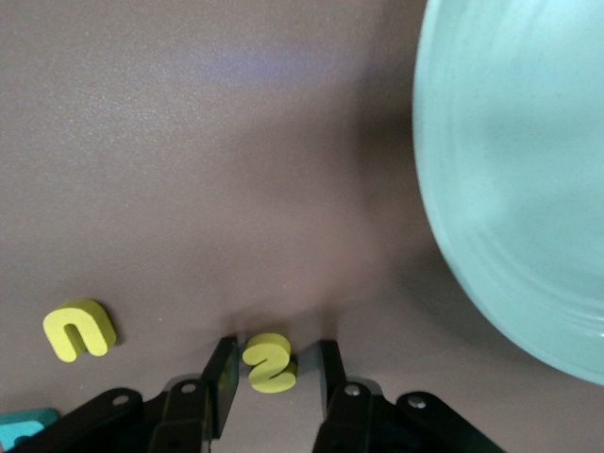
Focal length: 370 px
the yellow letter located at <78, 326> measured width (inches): 1
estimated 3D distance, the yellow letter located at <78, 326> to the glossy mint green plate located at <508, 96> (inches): 7
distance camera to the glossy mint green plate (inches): 5
